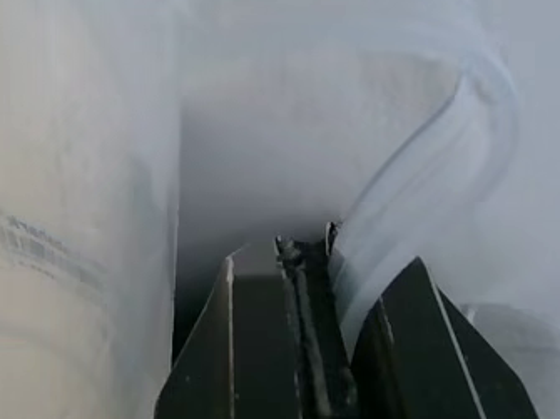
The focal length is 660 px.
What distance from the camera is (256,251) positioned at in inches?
2.56

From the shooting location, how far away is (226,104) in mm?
158

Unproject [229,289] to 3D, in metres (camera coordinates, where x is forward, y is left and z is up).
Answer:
(0.062, 0.005, -0.008)

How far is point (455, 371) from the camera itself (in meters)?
0.060

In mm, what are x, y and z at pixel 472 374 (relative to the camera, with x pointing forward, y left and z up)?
(62, -18, -16)

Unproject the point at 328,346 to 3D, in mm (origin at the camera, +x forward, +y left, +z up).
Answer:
(62, -5, -13)

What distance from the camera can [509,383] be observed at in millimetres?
60

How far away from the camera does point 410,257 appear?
0.067m

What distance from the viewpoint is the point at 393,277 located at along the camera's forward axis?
68mm

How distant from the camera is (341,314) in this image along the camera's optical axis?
0.217ft

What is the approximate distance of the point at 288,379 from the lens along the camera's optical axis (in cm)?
5.6

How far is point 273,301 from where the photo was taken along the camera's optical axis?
6.1 cm
